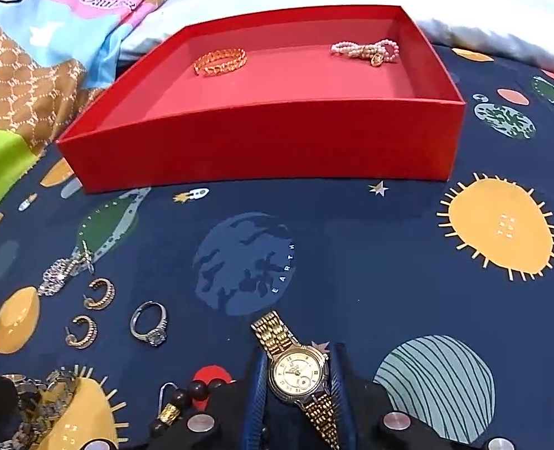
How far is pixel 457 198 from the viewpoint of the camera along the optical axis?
0.539 ft

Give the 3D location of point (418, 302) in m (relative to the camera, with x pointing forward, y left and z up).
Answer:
(0.131, -0.058, -0.031)

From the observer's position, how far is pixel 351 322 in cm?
13.2

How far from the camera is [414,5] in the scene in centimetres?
33.4

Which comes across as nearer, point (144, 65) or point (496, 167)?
point (496, 167)

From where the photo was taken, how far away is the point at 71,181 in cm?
24.7

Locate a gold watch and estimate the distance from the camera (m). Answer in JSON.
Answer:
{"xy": [297, 372], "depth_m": 0.119}

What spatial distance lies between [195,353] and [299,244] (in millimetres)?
68

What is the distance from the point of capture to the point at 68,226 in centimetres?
20.8

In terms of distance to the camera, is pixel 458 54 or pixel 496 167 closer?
pixel 496 167

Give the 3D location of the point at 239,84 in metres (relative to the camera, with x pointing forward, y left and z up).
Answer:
(0.296, 0.035, 0.129)

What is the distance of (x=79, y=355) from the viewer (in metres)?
0.14

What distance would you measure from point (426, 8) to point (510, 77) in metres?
0.14

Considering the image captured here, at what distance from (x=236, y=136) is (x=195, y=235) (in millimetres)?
55

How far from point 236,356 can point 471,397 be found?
9.4 centimetres

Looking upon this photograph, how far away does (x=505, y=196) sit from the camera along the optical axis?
0.16 meters

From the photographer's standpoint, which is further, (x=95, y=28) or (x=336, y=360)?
(x=95, y=28)

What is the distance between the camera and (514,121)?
21.0cm
